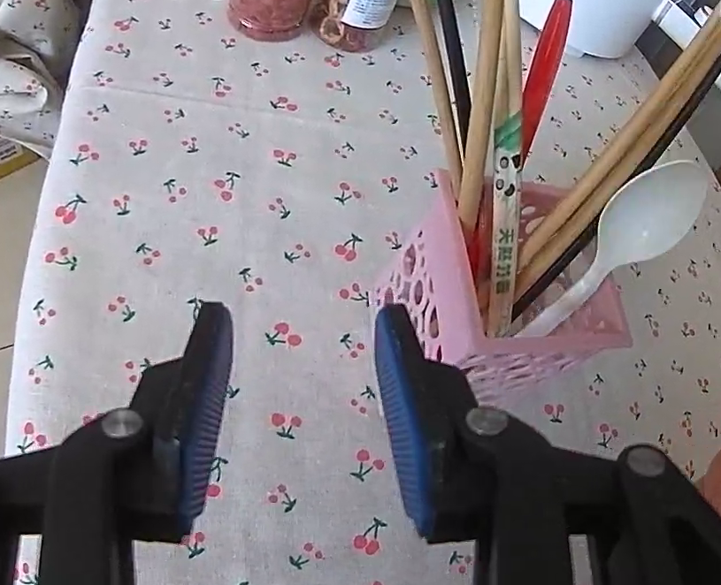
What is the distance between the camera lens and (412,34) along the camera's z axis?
0.405 m

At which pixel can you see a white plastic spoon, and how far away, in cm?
(644,215), 18.5 cm

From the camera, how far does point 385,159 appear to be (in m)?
0.332

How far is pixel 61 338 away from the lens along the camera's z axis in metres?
0.219

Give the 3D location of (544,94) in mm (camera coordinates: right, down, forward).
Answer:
(68, -68, 179)

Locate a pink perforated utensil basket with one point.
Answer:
(512,325)

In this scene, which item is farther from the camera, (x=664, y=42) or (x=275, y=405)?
(x=664, y=42)

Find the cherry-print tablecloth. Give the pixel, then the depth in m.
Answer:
[236,177], 0.287 m

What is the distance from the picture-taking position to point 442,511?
0.076 metres

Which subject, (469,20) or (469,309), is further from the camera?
(469,20)

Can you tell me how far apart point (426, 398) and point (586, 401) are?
24.5 cm

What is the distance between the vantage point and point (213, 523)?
210 mm

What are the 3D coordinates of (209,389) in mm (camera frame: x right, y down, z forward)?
(-27, 18, 96)

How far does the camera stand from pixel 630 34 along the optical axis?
1.497 feet

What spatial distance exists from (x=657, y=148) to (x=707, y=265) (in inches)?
10.97

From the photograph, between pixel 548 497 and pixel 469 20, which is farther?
pixel 469 20

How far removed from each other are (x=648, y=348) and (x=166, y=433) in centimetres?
34.3

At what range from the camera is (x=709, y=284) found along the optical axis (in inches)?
15.43

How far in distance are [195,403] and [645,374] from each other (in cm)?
32.3

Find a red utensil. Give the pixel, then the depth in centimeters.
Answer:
(543, 69), 17.3 centimeters

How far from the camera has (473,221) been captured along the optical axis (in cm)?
19.7
